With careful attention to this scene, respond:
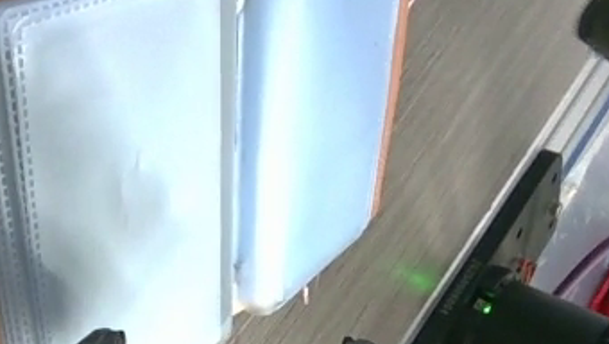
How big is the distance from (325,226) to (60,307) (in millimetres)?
95

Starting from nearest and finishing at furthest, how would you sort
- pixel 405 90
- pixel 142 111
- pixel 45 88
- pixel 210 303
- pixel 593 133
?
pixel 45 88 → pixel 142 111 → pixel 210 303 → pixel 405 90 → pixel 593 133

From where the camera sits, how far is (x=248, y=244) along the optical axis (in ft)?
0.635

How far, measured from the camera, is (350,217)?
9.25 inches

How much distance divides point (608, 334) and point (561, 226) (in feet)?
0.487

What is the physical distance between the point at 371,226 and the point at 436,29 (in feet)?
0.229

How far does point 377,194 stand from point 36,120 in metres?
0.152

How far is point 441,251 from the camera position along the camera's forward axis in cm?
34.4

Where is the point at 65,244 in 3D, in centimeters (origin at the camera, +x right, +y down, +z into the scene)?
(-4.5, 1.4, 14.1)

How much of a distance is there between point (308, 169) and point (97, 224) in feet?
0.236

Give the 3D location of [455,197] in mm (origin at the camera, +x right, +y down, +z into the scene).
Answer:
(64, 12, 337)

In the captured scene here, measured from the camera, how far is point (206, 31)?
156 millimetres

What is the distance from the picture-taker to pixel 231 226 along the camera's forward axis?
0.184 meters

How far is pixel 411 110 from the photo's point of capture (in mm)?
271

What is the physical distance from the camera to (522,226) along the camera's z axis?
1.313 feet

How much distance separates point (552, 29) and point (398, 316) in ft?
0.487

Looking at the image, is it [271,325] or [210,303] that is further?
[271,325]

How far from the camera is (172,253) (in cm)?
16.8

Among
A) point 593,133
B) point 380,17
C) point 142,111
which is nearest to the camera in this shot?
point 142,111

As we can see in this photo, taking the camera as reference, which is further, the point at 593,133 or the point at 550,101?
the point at 593,133

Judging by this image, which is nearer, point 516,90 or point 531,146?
point 516,90

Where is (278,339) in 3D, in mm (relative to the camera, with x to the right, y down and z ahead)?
(-9, 54, 247)

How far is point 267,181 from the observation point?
0.190 meters
